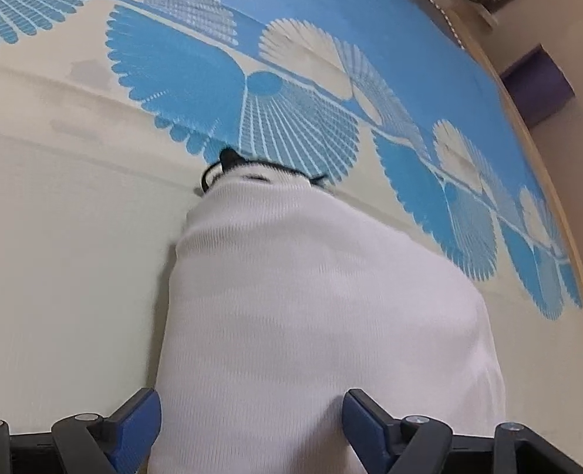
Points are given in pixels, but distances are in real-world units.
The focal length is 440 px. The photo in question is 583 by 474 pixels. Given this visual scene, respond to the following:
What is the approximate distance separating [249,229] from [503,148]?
847mm

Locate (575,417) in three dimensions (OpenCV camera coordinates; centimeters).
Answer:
(48.2, 27.8, 56.2)

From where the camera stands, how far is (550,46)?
128.9cm

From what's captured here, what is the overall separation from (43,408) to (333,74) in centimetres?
45.5

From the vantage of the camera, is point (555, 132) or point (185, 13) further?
point (555, 132)

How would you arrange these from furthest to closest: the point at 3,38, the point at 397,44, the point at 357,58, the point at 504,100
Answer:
the point at 504,100 → the point at 397,44 → the point at 357,58 → the point at 3,38

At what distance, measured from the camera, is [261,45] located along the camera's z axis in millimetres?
422

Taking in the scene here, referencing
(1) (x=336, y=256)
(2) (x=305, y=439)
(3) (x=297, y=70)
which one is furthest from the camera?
(3) (x=297, y=70)

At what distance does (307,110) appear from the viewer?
413mm

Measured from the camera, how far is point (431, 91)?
0.70 m

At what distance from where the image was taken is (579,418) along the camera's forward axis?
573 mm

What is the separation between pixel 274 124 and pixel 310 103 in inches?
3.03

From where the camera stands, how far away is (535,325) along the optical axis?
1.868ft

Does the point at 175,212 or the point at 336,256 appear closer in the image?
the point at 336,256

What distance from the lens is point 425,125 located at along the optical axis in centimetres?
60.0

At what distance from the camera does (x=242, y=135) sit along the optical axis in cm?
33.4

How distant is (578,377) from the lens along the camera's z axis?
63.1 centimetres

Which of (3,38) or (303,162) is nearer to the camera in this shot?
(3,38)

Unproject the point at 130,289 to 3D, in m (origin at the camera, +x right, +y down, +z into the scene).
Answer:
(-0.083, 0.026, 0.212)

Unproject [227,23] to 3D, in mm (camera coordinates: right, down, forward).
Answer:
(-61, -221, 405)

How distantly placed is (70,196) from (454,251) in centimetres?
40.4

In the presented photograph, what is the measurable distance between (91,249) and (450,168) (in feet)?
1.68

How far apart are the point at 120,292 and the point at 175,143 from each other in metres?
0.12
